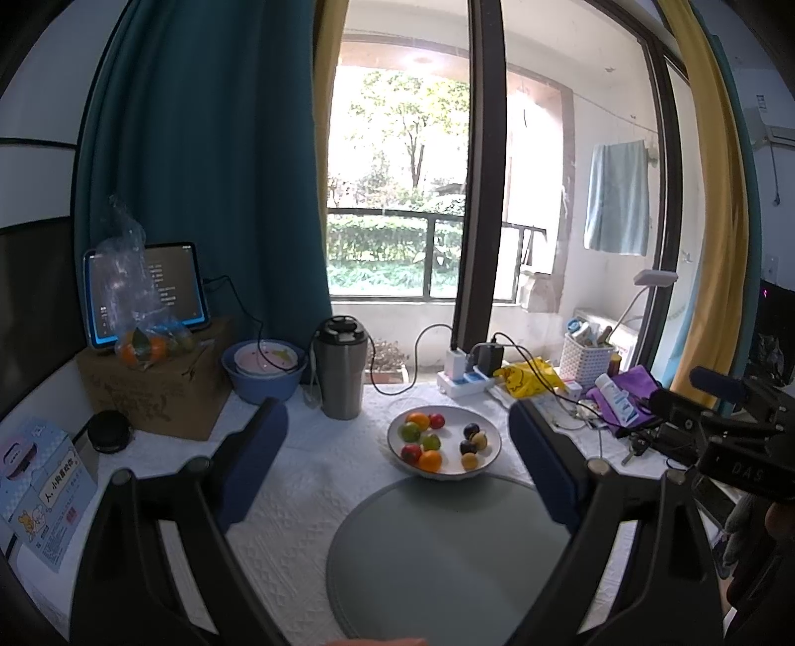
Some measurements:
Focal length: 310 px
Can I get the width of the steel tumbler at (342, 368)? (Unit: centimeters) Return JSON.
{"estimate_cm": 8.6}
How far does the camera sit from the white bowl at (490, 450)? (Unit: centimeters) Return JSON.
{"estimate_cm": 42.7}
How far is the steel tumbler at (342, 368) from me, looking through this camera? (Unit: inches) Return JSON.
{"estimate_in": 18.7}
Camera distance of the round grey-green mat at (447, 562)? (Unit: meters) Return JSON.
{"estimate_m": 0.256}
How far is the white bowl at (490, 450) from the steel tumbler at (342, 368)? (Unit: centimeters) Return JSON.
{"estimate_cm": 26.8}
